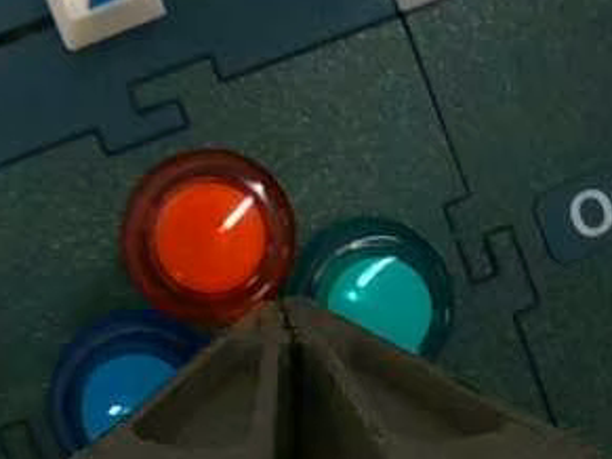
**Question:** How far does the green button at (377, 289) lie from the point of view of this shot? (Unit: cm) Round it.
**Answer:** 17cm

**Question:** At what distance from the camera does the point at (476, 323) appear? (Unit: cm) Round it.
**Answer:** 18cm

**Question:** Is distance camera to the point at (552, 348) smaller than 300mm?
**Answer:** yes

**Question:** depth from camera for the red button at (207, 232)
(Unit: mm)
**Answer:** 164mm

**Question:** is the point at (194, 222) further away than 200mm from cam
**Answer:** no

